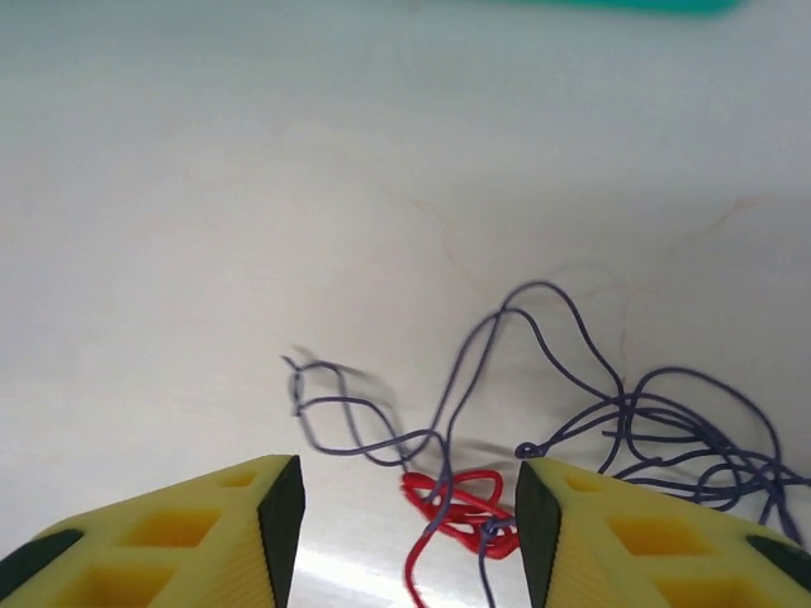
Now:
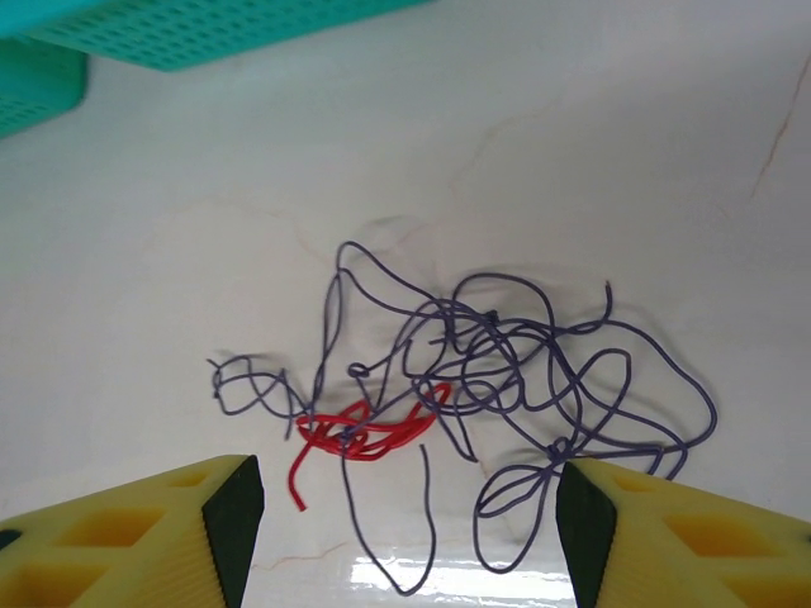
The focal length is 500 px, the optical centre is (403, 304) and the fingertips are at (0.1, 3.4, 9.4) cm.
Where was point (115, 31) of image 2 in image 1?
out of view
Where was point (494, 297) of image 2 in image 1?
[699, 402]
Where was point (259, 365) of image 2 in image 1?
[355, 386]
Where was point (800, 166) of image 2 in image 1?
out of view
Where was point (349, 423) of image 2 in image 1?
[494, 514]
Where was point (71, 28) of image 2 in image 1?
out of view
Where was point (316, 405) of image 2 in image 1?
[418, 458]
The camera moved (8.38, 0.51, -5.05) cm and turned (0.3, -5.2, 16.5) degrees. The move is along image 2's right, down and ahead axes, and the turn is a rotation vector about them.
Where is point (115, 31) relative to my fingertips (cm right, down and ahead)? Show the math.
In image 1: out of view, so can't triangulate
Estimated depth: about 23.8 cm
Right of the camera: about -13.9 cm
Down from the camera: about -13.2 cm
From the fingertips = (right, down, depth) - fingertips = (-13.9, -13.2, 23.8) - (0.1, 3.4, 9.4) = (-14.0, -16.6, 14.4) cm
Between the fingers? no
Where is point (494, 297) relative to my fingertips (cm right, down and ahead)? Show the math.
In image 1: (699, 402)
Lens distortion: small
With the camera's turn undone = (699, 402) rotated by (-0.3, 5.2, -16.5) degrees = (781, 310)
Shift in x = 781 - 494 = 287 px
Pixels from centre = 781 - 403 = 378 px
Depth = (focal length * move right - pixels from centre * move ahead) / shift = (500 * 8.38 - 378 * (-5.05)) / 287 = (4190 - (-1908.9)) / 287 = 6098.9 / 287 = 21.3 cm
Right of the camera = (x - centre x) * depth / focal length = (494 - 403) * 21.3 / 500 = 3.9 cm
Down from the camera = (y - centre y) * depth / focal length = (297 - 304) * 21.3 / 500 = -0.3 cm
From the fingertips = (right, down, depth) - fingertips = (3.9, -0.3, 21.3) - (0.1, 3.4, 9.4) = (3.8, -3.7, 11.9) cm
Between the fingers? no
